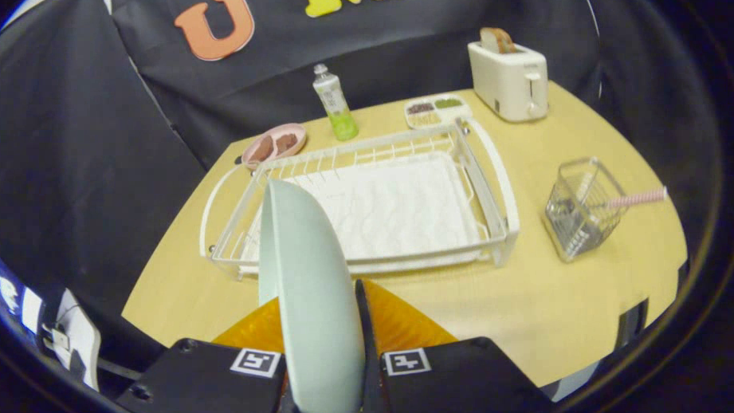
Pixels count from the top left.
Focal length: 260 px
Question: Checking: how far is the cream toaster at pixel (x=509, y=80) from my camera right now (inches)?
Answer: 15.2 in

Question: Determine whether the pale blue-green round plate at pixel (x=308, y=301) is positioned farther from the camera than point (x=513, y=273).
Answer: Nope

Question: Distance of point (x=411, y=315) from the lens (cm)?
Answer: 11.3 cm

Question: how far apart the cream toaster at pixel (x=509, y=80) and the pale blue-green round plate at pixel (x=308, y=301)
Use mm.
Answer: 530 mm

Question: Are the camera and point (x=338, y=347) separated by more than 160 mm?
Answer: Nope

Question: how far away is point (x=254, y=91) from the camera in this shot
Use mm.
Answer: 736 mm

